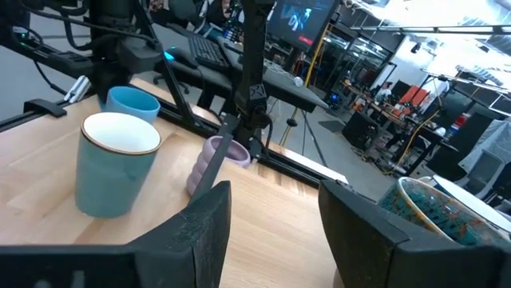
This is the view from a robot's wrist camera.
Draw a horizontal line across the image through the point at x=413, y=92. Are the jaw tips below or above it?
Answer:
below
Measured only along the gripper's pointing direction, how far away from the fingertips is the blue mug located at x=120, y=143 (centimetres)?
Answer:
18.9 cm
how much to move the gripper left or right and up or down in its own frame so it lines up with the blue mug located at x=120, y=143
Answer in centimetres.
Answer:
16.8 cm left, 4.9 cm down
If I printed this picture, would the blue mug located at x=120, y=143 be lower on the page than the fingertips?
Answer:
no
